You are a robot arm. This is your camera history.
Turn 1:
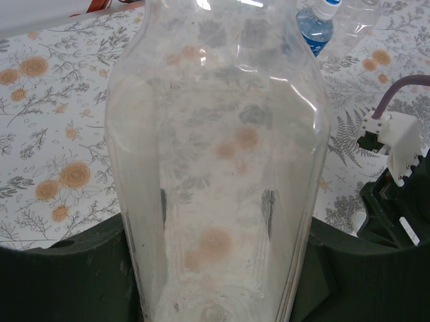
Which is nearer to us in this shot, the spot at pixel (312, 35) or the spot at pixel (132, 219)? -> the spot at pixel (132, 219)
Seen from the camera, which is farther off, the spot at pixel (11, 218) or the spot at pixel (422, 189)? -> the spot at pixel (11, 218)
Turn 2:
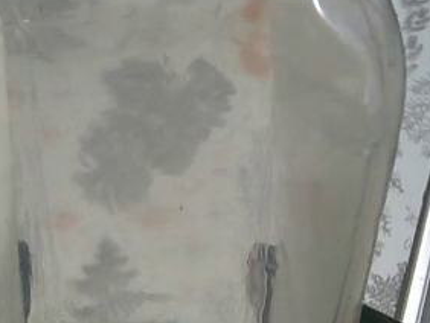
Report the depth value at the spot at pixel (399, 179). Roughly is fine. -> 43 cm
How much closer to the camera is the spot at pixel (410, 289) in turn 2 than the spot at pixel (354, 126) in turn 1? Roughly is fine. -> 7 cm
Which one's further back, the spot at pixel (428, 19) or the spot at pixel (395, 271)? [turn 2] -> the spot at pixel (428, 19)
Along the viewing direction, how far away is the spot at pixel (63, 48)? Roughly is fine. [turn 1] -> 44 cm
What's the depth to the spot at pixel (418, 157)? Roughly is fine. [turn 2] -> 43 cm
